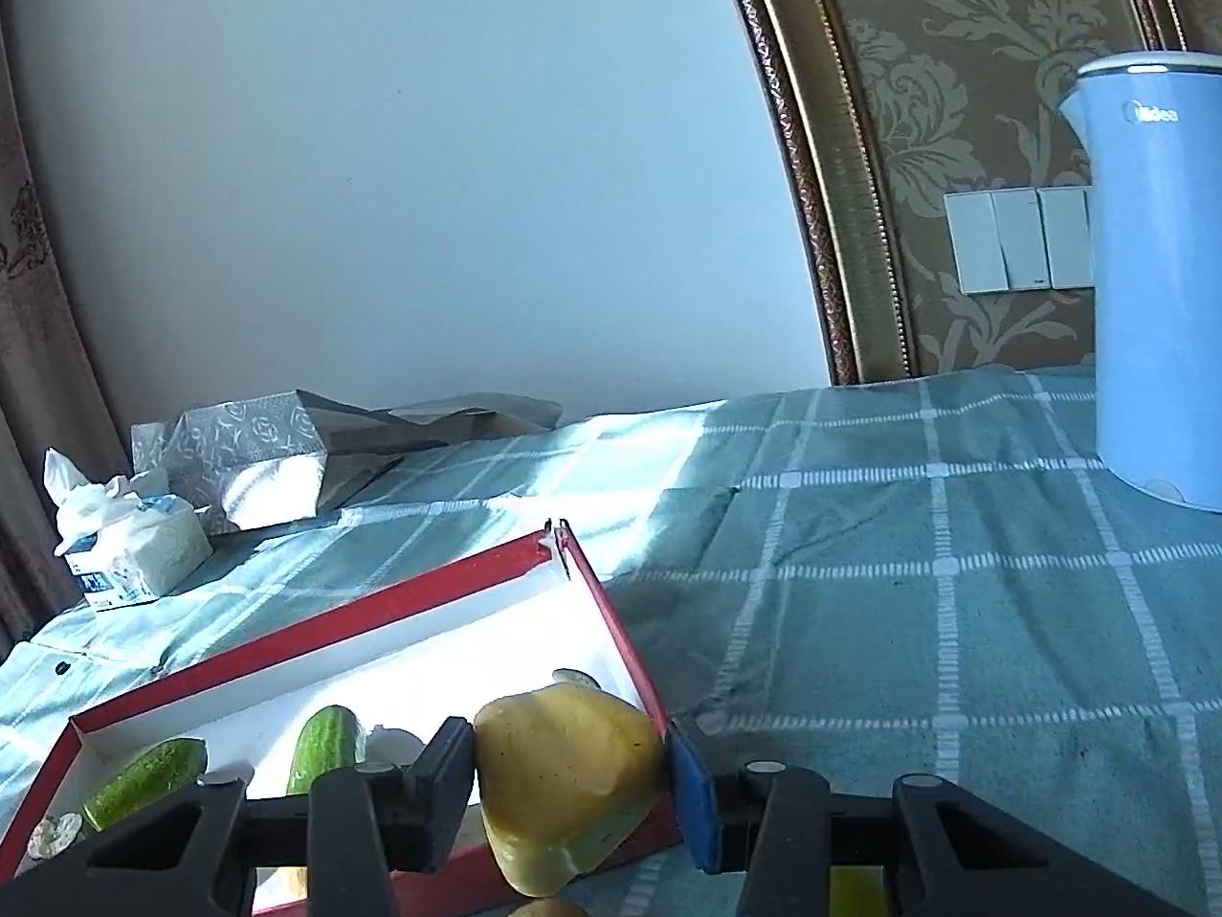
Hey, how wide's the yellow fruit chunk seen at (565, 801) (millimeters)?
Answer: roughly 36 millimeters
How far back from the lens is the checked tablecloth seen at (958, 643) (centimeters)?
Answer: roughly 25.3 centimeters
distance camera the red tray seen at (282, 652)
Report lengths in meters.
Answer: roughly 0.358 meters
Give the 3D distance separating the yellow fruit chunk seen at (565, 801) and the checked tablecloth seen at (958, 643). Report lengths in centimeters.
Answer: roughly 20.4 centimeters
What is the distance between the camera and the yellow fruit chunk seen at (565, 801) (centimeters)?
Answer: roughly 11.9 centimeters
